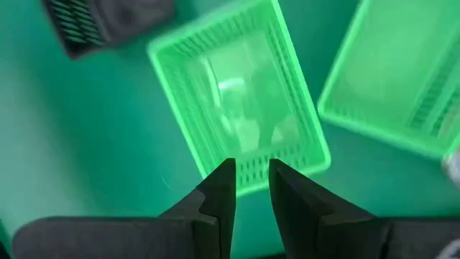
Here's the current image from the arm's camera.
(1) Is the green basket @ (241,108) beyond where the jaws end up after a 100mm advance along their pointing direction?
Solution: Yes
